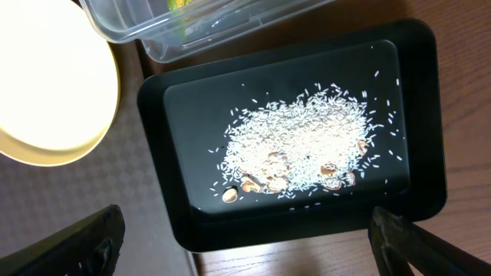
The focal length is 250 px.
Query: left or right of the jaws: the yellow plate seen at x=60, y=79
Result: Left
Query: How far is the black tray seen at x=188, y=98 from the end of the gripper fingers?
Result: Approximately 19.9 centimetres
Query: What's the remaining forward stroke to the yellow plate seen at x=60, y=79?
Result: Approximately 20.2 centimetres
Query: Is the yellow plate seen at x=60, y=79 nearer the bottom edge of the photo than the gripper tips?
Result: No
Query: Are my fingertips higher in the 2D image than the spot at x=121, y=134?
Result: No
